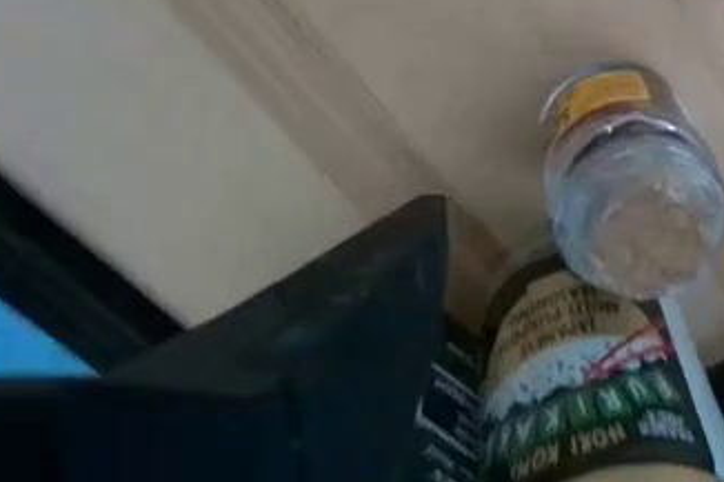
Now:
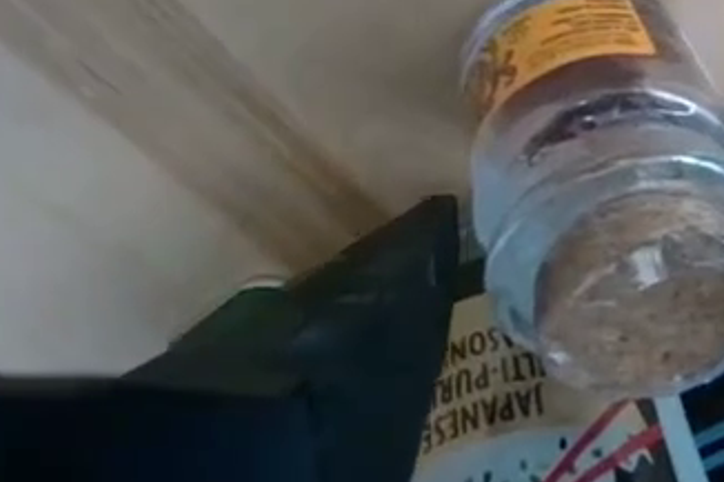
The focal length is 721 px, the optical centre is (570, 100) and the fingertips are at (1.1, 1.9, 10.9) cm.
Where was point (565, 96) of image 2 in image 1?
[595, 126]
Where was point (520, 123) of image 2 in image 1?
[570, 144]
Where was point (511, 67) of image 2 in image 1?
[567, 115]
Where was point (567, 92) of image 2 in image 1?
[596, 123]
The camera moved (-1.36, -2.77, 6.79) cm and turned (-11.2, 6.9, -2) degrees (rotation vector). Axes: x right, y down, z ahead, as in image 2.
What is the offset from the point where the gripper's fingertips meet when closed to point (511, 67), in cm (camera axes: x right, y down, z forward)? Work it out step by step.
Same point in image 1: (567, 115)
Lens distortion: small
Corrected for the turn = (567, 115) rotated by (11.2, -6.9, 2) degrees = (481, -29)
Disparity in y = -29 - 67 = -96 px
Pixels from centre = -29 - 100 = -129 px
Depth = (focal length × move down - pixels from centre × move ahead) / disparity = (721 × (-2.77) - (-129) × 6.79) / (-96) = (-1997.17 - (-875.91)) / (-96) = -1121.26 / (-96) = 11.7 cm
Right of the camera = (x - centre x) × depth / focal length = (511 - 570) × 11.7 / 721 = -1.0 cm
Down from the camera = (y - centre y) × depth / focal length = (67 - 100) × 11.7 / 721 = -0.5 cm
Offset = (right, down, depth) - fingertips = (-1.0, -0.5, 11.7) - (1.1, 1.9, 10.9) = (-2.1, -2.4, 0.8) cm
Between the fingers? no
